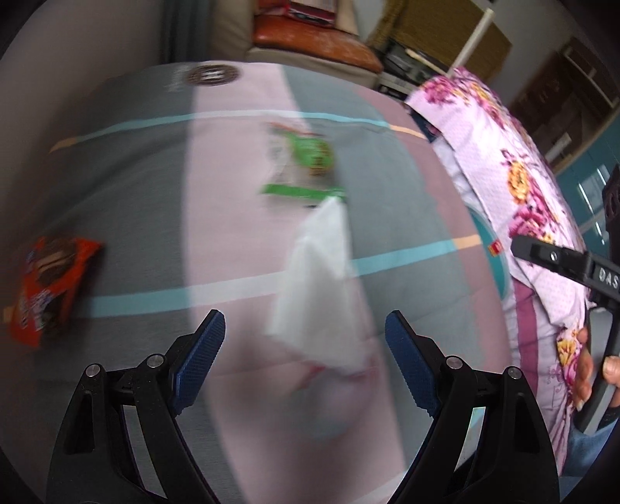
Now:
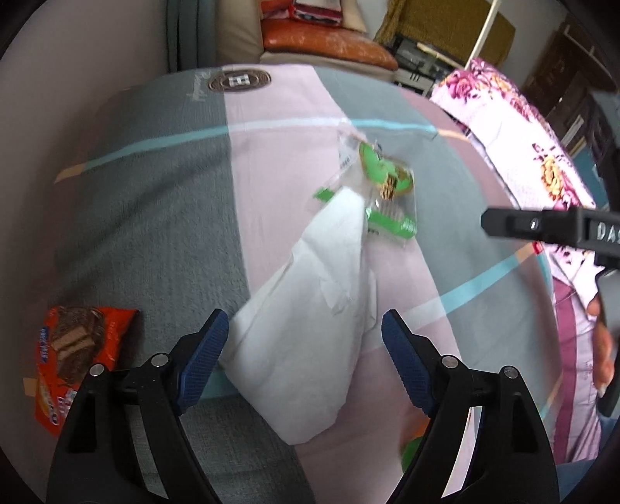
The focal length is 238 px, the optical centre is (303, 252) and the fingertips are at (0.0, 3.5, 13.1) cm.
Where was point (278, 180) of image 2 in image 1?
[224, 157]
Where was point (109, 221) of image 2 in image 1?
[89, 181]
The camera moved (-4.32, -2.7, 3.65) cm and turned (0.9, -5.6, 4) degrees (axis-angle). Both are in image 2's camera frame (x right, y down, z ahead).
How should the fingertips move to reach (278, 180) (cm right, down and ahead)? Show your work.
Match in image 1: (224, 157)
Lens distortion: too large to triangulate
Estimated depth ≈ 17.6 cm
Right of the camera ≈ -1.9 cm
Down from the camera ≈ -5.5 cm
From the fingertips = (right, down, depth) - fingertips = (-1.9, -5.5, 17.6) - (0.0, 3.5, 13.1) = (-1.9, -9.0, 4.5) cm
Between the fingers? no
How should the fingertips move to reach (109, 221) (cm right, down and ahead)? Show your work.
Match in image 1: (89, 181)
Lens distortion: too large to triangulate
Estimated depth ≈ 13.2 cm
Right of the camera ≈ -14.4 cm
Down from the camera ≈ -2.3 cm
From the fingertips = (right, down, depth) - fingertips = (-14.4, -2.3, 13.2) - (0.0, 3.5, 13.1) = (-14.4, -5.8, 0.1) cm
Between the fingers? no
